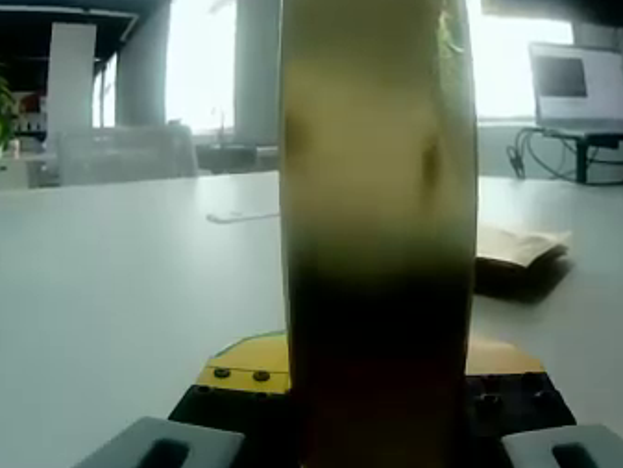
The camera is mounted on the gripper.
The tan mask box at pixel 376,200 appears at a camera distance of 2.7 inches.
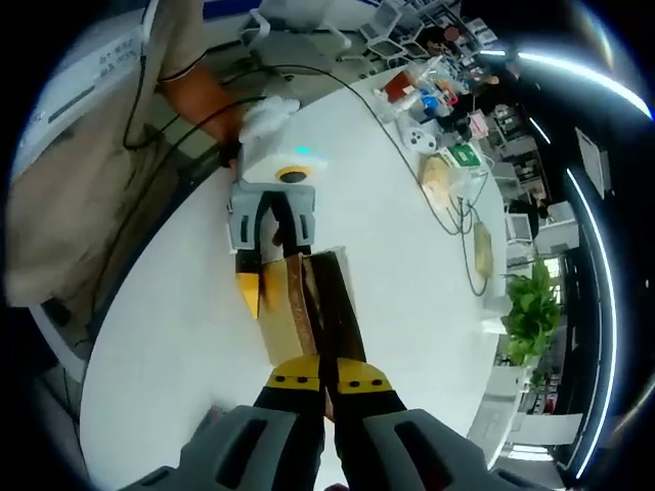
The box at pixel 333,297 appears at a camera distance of 4.6 inches.
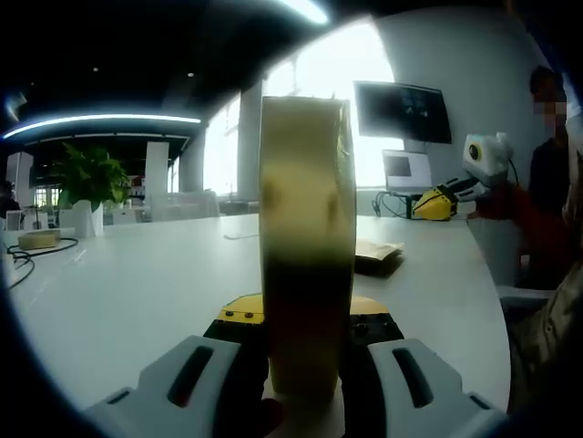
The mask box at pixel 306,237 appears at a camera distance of 2.8 inches.
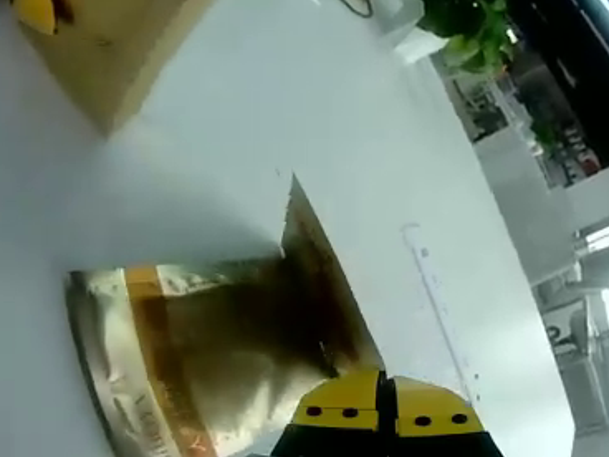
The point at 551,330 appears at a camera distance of 73.8 inches.
